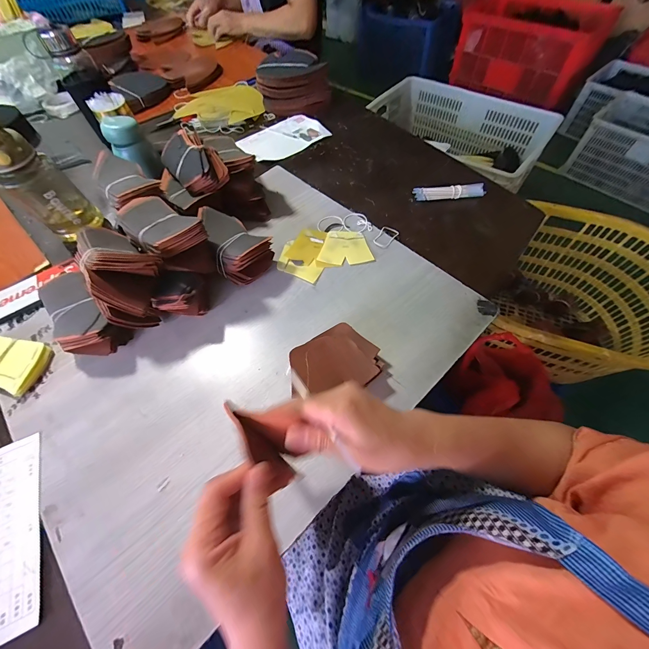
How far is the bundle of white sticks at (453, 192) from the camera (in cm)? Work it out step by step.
Edges: (412, 195), (485, 190)
Physical span ~ 15.0 cm
Span in the image = sqrt((485 - 412)**2 + (195 - 190)**2) = 73 px
Focal length ~ 290 px
Depth = focal length * physical span / span in the image = 290 * 15.0 / 73 = 59.6 cm
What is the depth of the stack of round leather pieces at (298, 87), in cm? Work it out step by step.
Edges: (256, 84), (330, 84)
Physical span ~ 20.5 cm
Span in the image = 330 - 256 = 74 px
Depth = focal length * physical span / span in the image = 290 * 20.5 / 74 = 80.3 cm
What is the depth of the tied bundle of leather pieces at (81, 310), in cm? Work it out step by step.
Edges: (46, 283), (110, 354)
Physical span ~ 14.7 cm
Span in the image = sqrt((110 - 46)**2 + (354 - 283)**2) = 96 px
Depth = focal length * physical span / span in the image = 290 * 14.7 / 96 = 44.4 cm
